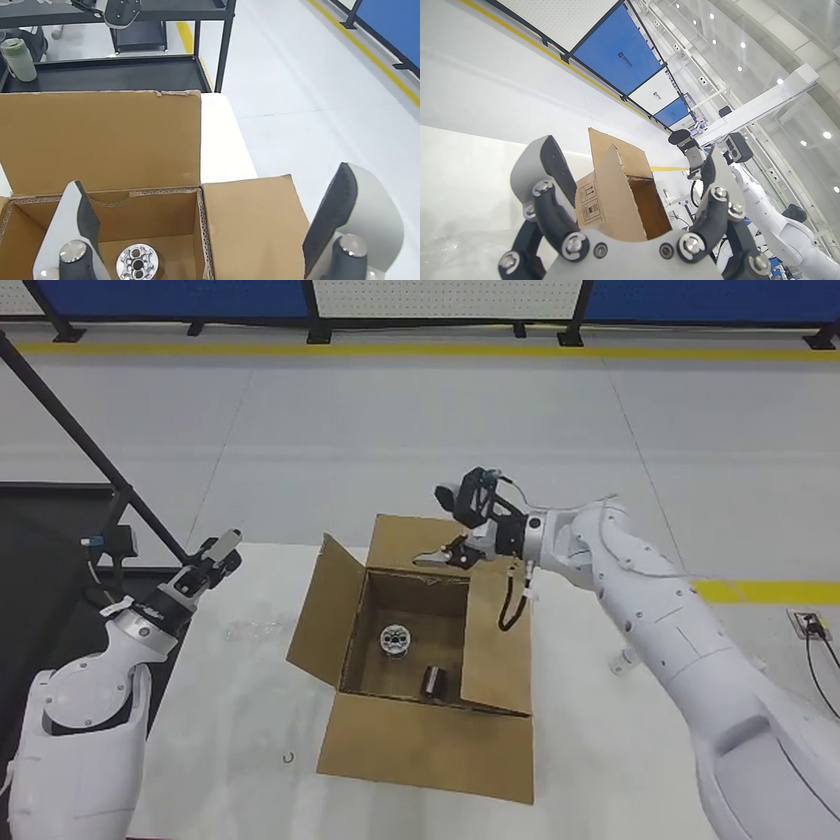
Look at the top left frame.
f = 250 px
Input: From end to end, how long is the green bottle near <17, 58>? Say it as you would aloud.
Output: sixteen centimetres
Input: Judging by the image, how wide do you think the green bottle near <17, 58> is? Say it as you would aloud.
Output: nine centimetres
